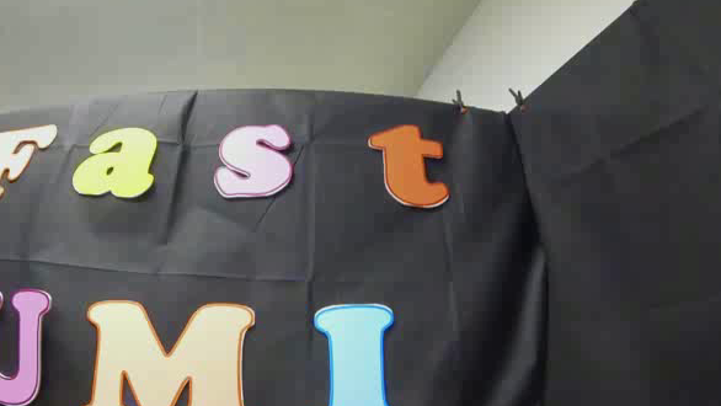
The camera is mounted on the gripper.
<question>How far back from the lens is the spot at pixel (619, 326)?</question>
<answer>69.9 centimeters</answer>
<question>How far is the spot at pixel (332, 67) from where the picture was taken?</question>
<answer>274.3 centimeters</answer>
<question>What's the range from the camera to the spot at pixel (196, 270)?</question>
<answer>80.6 centimeters</answer>
